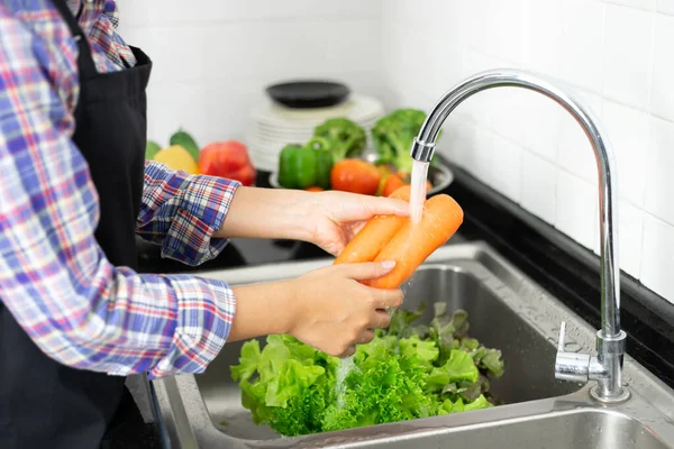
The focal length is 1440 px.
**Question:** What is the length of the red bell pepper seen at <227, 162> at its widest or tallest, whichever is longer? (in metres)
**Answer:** Approx. 0.099 metres.

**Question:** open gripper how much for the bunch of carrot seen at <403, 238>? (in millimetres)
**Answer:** Approx. 90 millimetres.

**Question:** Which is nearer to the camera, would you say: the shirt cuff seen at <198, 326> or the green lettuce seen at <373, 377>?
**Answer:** The shirt cuff.

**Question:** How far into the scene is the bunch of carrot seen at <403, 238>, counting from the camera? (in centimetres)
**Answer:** Approx. 171.5 centimetres.

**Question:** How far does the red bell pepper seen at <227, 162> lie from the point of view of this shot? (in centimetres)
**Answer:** Approx. 238.0 centimetres.

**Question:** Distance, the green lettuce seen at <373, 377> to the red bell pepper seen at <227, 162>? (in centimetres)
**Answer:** Approx. 73.4 centimetres.

